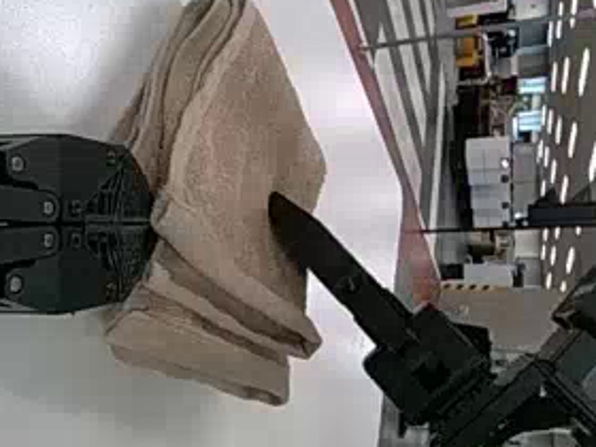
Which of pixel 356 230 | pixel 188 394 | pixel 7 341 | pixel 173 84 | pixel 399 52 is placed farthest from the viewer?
pixel 399 52

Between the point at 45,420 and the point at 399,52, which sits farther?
the point at 399,52

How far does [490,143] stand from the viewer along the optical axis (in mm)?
7670

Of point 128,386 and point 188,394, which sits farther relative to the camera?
point 188,394

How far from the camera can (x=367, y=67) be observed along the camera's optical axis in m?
3.624

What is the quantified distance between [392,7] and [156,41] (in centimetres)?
463.2

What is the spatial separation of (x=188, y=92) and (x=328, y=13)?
339 mm

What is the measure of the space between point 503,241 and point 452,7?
3.834 m

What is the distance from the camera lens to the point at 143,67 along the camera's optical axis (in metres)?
0.254

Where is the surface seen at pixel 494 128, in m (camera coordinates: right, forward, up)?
(3.358, 7.733, 1.614)

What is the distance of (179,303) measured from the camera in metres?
0.227

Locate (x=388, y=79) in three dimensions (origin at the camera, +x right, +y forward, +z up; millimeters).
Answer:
(837, 4222, 1324)

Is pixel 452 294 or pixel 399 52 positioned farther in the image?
pixel 452 294

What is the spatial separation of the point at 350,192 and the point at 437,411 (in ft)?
1.138

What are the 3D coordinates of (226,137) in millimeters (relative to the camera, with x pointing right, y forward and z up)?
(-39, 256, 48)

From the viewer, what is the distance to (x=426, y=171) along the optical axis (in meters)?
5.960

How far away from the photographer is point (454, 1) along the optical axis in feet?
22.744

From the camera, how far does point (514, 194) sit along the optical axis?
7809 mm

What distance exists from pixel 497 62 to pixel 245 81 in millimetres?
8827

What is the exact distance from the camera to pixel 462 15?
24.275 ft

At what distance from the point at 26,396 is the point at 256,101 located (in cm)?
18.9

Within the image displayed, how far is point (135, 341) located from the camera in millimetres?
219

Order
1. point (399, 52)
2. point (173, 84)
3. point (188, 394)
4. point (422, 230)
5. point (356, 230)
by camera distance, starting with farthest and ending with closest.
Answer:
point (422, 230) > point (399, 52) > point (356, 230) > point (188, 394) > point (173, 84)
